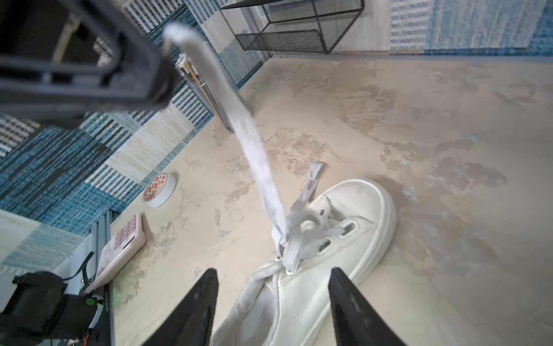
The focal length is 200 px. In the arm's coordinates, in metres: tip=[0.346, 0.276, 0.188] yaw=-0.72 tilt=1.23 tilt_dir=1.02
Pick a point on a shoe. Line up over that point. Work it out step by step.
Shoe: pixel (340, 233)
Where the gripper would land: (340, 320)
Offset right in the picture ≈ 0.027 m
Offset up in the picture ≈ 0.063 m
Picture right, in the arm's axes = (cos(yaw), sin(yaw)) = (cos(-0.72), sin(-0.72)) = (0.752, -0.659)
Picture up, in the arm's axes = (-sin(yaw), cos(yaw)) = (0.659, 0.752)
Move = offset right × picture right + offset up × picture up = 0.027 × (0.752, -0.659) + 0.063 × (0.659, 0.752) = (0.062, 0.030) m
Goal = tip + move = (0.346, 0.276) + (0.062, 0.030) = (0.408, 0.306) m
Distance to move = √(0.062² + 0.030²) = 0.069 m
Lined up before the move (within 0.02 m)? 0.069 ≥ 0.02, so no
